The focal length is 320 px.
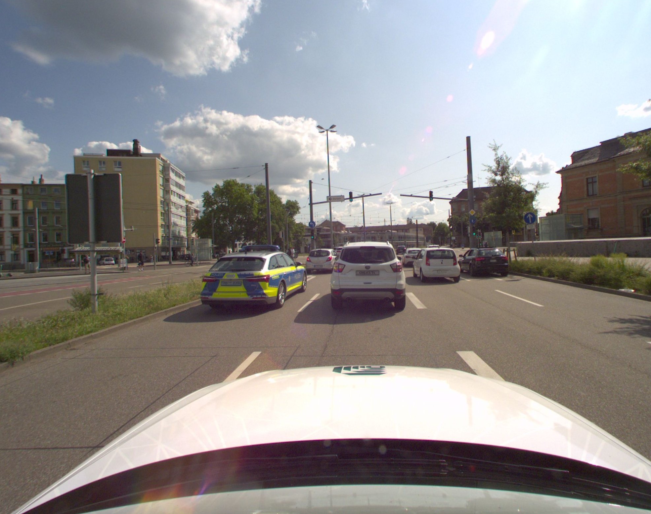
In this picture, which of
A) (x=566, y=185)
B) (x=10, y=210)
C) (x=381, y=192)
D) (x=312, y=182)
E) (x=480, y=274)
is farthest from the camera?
(x=10, y=210)

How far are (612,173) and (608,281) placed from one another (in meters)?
38.3

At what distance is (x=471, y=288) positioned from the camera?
1095 cm

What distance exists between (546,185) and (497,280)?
8.05 m

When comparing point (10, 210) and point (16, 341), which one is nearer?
point (16, 341)

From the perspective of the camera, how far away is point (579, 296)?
8.60 meters

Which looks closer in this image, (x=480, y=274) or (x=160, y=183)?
(x=480, y=274)

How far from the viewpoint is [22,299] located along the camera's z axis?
12.6m

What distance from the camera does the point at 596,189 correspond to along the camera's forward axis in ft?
124

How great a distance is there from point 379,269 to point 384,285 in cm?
36

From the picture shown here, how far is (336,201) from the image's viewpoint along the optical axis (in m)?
27.2

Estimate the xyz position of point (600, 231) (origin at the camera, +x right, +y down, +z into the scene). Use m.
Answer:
(34.89, -3.10, 37.35)

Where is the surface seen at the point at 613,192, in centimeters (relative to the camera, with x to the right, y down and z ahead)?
(3521, -772, 3577)

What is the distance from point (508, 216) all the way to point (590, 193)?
32605mm

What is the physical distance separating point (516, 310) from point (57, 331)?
30.6ft

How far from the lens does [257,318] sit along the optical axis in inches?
287

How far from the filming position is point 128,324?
6.73 meters

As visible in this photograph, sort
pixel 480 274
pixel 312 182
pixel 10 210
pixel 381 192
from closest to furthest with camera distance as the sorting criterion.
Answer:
pixel 480 274 → pixel 312 182 → pixel 381 192 → pixel 10 210

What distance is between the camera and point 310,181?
27288 millimetres

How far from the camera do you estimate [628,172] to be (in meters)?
8.04

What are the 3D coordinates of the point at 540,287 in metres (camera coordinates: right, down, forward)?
(7.41, 1.05, 10.42)

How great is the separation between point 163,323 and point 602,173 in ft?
163

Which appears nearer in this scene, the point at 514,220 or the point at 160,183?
the point at 514,220
